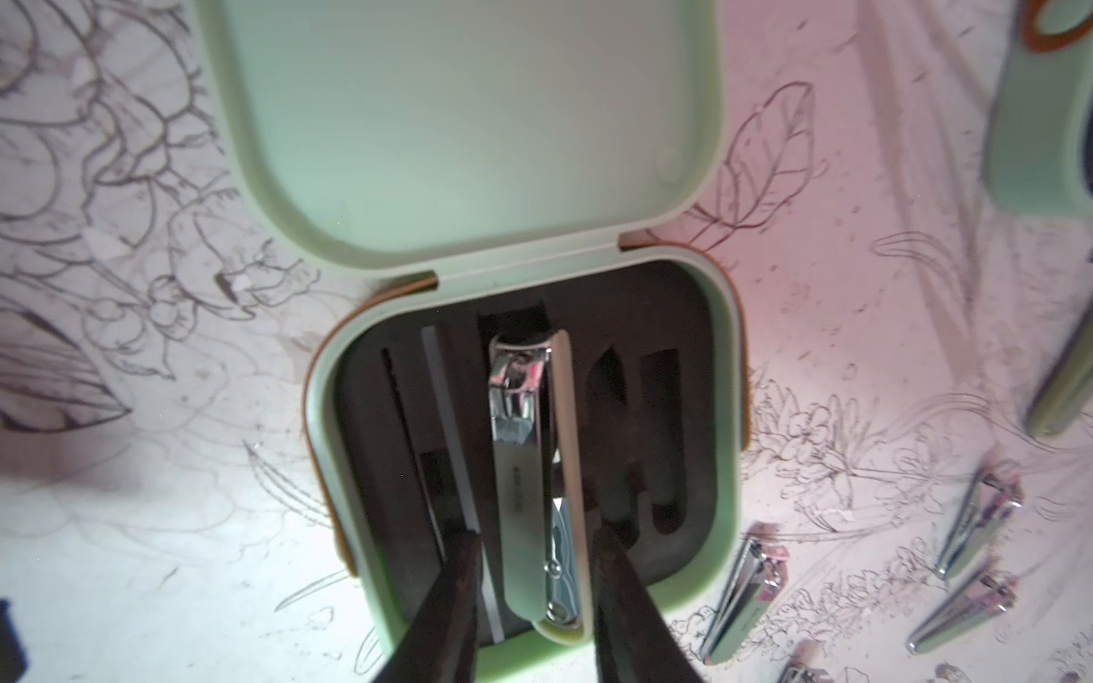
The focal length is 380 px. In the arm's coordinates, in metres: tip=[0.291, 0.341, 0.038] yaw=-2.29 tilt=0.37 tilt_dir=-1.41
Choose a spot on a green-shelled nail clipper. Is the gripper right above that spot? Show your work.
Green-shelled nail clipper: pixel (519, 462)
Spot straight below the gripper: (537, 543)
Offset right in the image: about -0.004 m
Offset up in the image: about 0.022 m
Image right, in the arm's axes = (cos(yaw), sin(yaw)) = (cos(-2.29), sin(-2.29)) = (-0.659, -0.752)
Image up, in the arm's axes = (-sin(yaw), cos(yaw)) = (0.752, -0.659)
Move = offset right * image right + offset up * image up = -0.004 * (-0.659, -0.752) + 0.022 * (0.752, -0.659) = (0.019, -0.011) m
Goal = tip + move = (0.291, 0.341) + (0.019, -0.011) = (0.310, 0.330) m
Length of the move = sqrt(0.019^2 + (-0.011)^2) = 0.022 m
Lined up (within 0.02 m)? 0.022 >= 0.02, so no
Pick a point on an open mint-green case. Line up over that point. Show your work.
Open mint-green case: pixel (730, 379)
Spot straight below the gripper: (537, 543)
Offset right in the image: about 0.060 m
Offset up in the image: about 0.035 m
Image right, in the arm's axes = (cos(yaw), sin(yaw)) = (cos(-2.29), sin(-2.29)) = (-0.659, -0.752)
Image up, in the arm's axes = (-sin(yaw), cos(yaw)) = (0.752, -0.659)
Move = offset right * image right + offset up * image up = 0.060 * (-0.659, -0.752) + 0.035 * (0.752, -0.659) = (-0.013, -0.068) m
Goal = tip + move = (0.291, 0.341) + (-0.013, -0.068) = (0.278, 0.273) m
Length of the move = sqrt((-0.013)^2 + (-0.068)^2) = 0.069 m
Lined up to begin with (within 0.02 m)? 0.069 >= 0.02, so no
